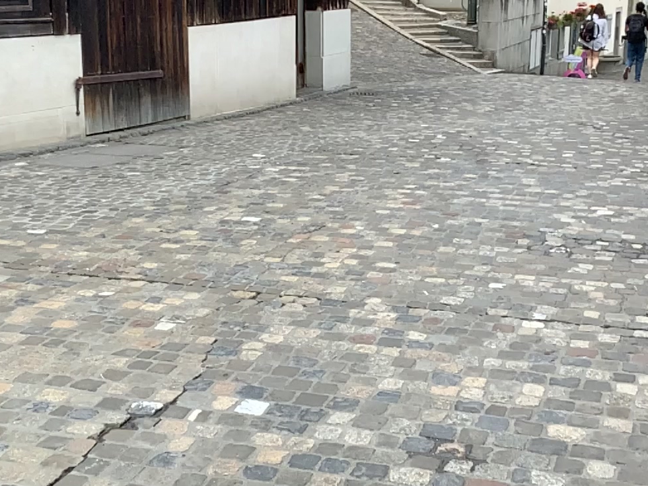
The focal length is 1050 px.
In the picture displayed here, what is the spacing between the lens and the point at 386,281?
462 cm

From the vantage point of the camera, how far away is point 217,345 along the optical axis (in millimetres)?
3861

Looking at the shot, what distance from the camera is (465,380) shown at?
351 cm

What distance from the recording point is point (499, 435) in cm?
311

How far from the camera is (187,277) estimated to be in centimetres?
473

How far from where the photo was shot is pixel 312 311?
423 centimetres

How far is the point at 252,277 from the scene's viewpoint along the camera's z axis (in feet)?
15.4
